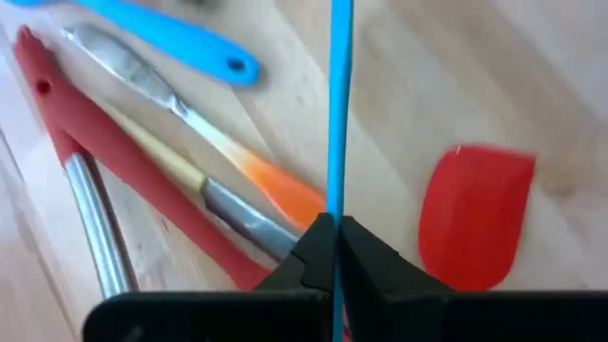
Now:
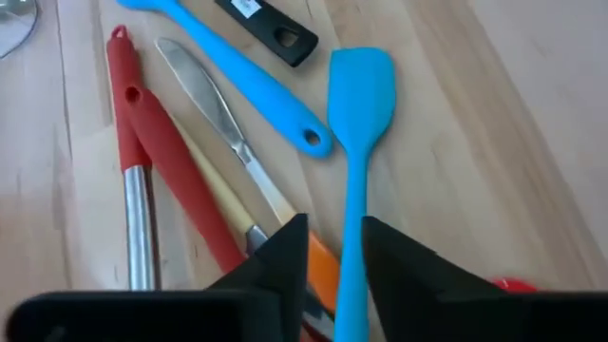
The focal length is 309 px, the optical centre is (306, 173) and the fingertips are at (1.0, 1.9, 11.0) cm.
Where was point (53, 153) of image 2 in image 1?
[3, 179]
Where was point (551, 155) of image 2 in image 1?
out of view
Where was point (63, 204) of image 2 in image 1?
[28, 226]
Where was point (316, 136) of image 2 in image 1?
[242, 63]
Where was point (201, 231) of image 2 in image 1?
[156, 205]
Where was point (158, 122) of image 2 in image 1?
[79, 107]
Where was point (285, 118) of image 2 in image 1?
[206, 56]
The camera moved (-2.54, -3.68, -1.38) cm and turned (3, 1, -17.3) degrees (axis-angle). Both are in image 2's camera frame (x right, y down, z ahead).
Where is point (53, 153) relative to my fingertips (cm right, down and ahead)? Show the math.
Match in image 1: (3, 179)
Lens distortion: small
With the camera's turn undone = (3, 179) rotated by (-3, -1, 17.3) degrees = (4, 103)
Disparity in y = 103 - 153 = -50 px
Pixels from centre = 103 - 173 = -70 px
Depth = (focal length * move down - pixels from centre * move ahead) / disparity = (309 * (-3.68) - (-70) * (-1.38)) / (-50) = (-1137.12 - 96.6) / (-50) = -1233.72 / (-50) = 24.7 cm
Right of the camera ~ -20.5 cm
Down from the camera ~ -1.7 cm
From the fingertips = (right, down, depth) - fingertips = (-20.5, -1.7, 24.7) - (1.0, 1.9, 11.0) = (-21.5, -3.6, 13.7) cm
Is that point where the fingertips would close? no
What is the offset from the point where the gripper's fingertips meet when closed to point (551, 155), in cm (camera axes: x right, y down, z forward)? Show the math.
Match in image 1: out of view, so can't triangulate
Depth ~ 15.4 cm
Right of the camera ~ 12.4 cm
Down from the camera ~ -0.9 cm
From the fingertips = (right, down, depth) - fingertips = (12.4, -0.9, 15.4) - (1.0, 1.9, 11.0) = (11.4, -2.8, 4.4) cm
Is that point where the fingertips would close? no
